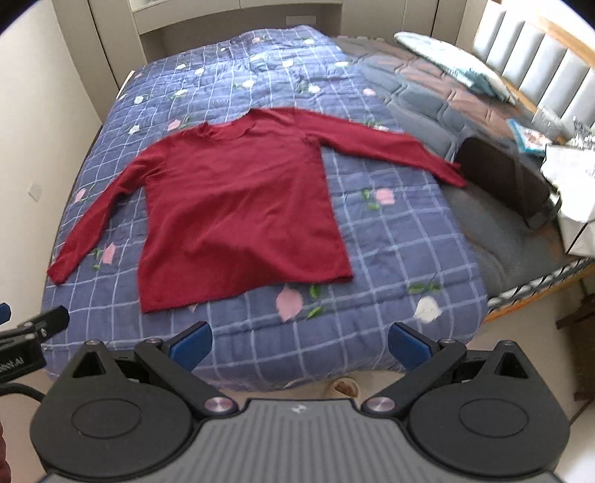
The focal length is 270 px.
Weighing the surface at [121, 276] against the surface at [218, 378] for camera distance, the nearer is the surface at [218, 378].
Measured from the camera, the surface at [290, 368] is 0.38 m away.
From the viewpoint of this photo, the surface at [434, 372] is 0.07 m away.
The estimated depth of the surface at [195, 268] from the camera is 0.45 m.
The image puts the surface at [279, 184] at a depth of 0.53 m.
